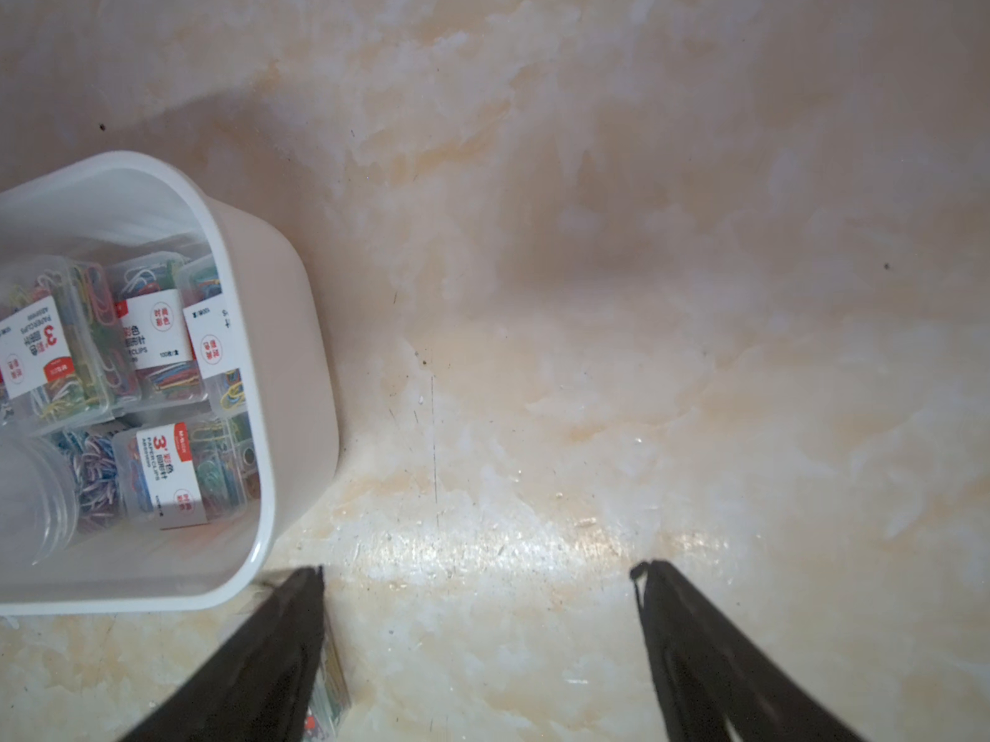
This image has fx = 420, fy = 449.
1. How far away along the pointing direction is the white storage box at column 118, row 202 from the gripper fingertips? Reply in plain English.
In the gripper's forward direction, the gap from the tips to the white storage box at column 118, row 202 measures 12.2 centimetres.
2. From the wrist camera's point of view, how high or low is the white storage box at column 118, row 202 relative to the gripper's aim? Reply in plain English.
To bring the jaws onto the white storage box at column 118, row 202 vertically in the wrist view, the gripper should travel 6.5 centimetres up.
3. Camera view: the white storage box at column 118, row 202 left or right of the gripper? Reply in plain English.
To reach the white storage box at column 118, row 202, the hand has to go left.
